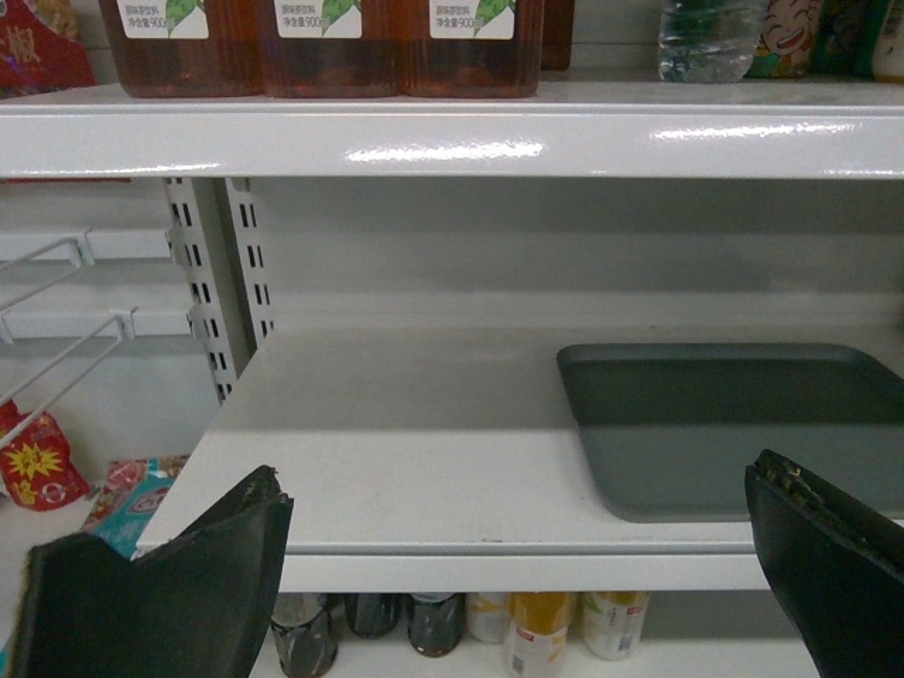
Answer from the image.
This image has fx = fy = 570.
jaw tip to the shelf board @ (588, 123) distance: 0.196 meters.
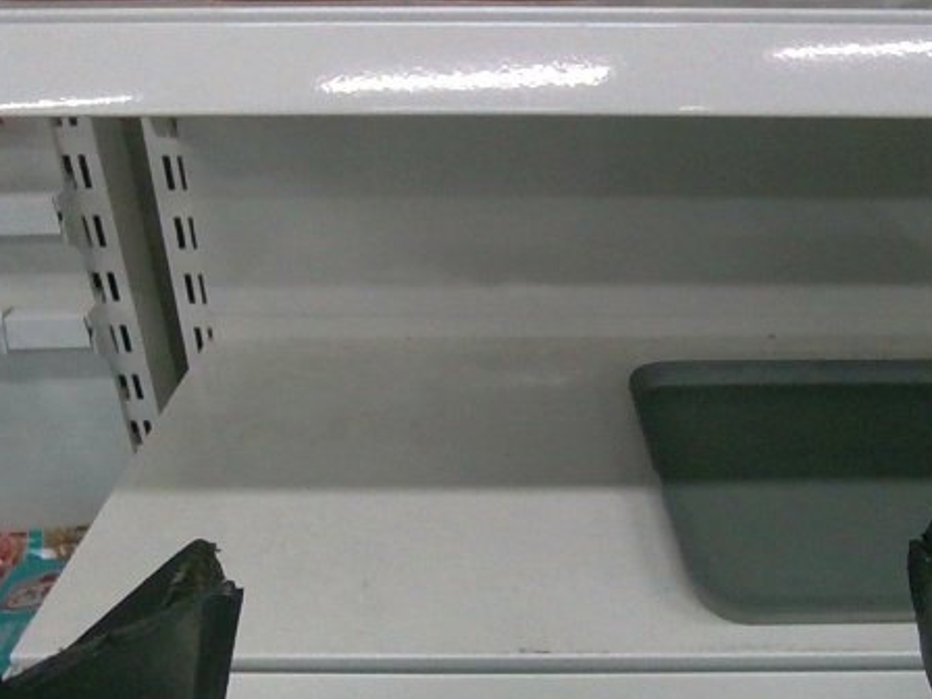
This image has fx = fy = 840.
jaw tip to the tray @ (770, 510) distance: 0.430 meters.
